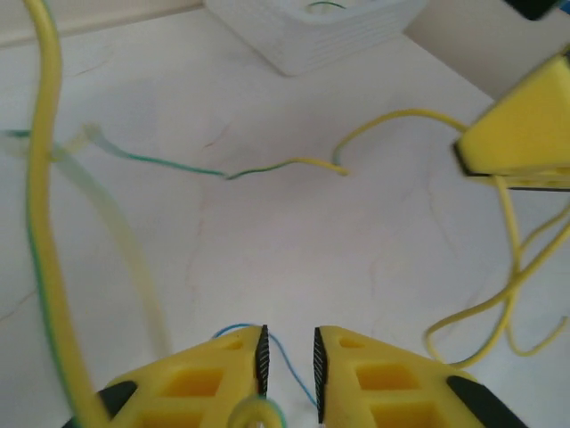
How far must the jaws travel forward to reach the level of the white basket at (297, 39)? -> 374 millimetres
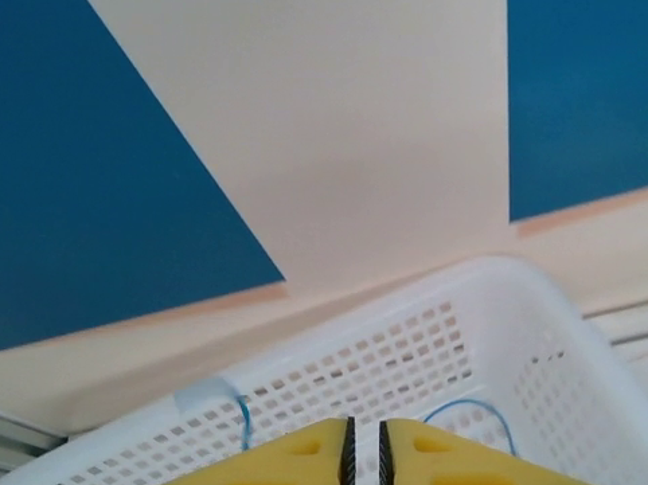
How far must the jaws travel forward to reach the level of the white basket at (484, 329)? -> 193 millimetres
